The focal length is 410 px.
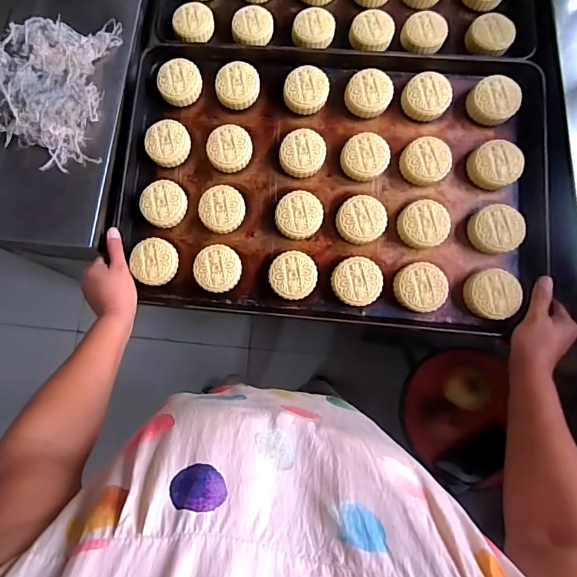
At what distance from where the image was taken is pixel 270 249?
1.970ft

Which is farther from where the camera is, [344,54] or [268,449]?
[344,54]

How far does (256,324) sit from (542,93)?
3.395ft

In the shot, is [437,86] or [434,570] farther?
[437,86]

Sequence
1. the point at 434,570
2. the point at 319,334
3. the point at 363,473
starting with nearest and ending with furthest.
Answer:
the point at 434,570 < the point at 363,473 < the point at 319,334

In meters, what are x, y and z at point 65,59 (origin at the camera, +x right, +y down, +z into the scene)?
(-0.324, -0.332, 0.534)

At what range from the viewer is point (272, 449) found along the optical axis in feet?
1.06

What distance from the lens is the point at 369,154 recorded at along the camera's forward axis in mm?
586

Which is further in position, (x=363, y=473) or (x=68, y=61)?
(x=68, y=61)

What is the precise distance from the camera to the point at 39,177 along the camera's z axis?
1.817 feet

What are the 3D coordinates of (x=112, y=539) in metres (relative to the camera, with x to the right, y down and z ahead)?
(-0.093, 0.130, 0.221)

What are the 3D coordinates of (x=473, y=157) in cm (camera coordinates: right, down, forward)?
(26.2, -19.1, 60.5)

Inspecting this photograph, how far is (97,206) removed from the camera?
54.9 cm

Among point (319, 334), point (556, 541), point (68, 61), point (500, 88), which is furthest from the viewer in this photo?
point (319, 334)

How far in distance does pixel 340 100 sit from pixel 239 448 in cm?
51.7

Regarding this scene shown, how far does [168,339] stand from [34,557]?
3.939ft

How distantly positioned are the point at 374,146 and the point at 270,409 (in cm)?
40.7

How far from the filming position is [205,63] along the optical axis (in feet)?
1.93

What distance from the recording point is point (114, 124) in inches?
22.43

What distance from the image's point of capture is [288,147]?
0.58 meters

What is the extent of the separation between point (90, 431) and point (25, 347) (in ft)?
5.18

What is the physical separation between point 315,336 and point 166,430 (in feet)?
3.66

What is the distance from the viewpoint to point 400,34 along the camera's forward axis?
2.114 ft
